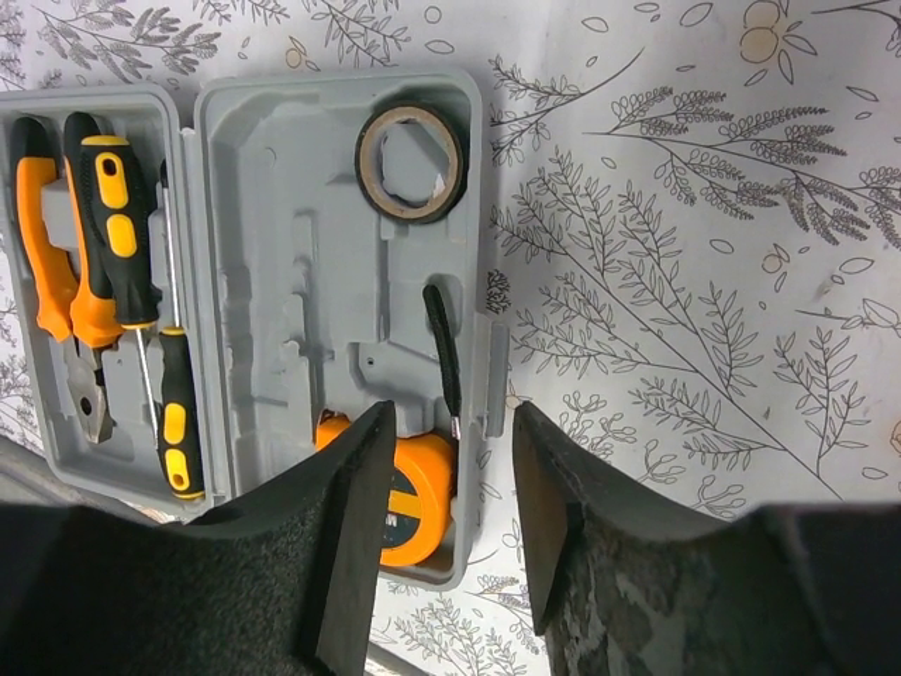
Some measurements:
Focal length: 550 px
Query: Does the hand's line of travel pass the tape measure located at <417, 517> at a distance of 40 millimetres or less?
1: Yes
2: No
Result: 2
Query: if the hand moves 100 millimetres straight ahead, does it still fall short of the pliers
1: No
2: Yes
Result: 2
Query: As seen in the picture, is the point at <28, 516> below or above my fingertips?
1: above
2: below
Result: 2
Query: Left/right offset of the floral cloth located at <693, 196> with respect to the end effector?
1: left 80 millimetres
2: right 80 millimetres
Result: 2
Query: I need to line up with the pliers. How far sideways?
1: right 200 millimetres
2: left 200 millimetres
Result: 2
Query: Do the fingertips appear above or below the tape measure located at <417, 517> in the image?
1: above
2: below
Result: 1
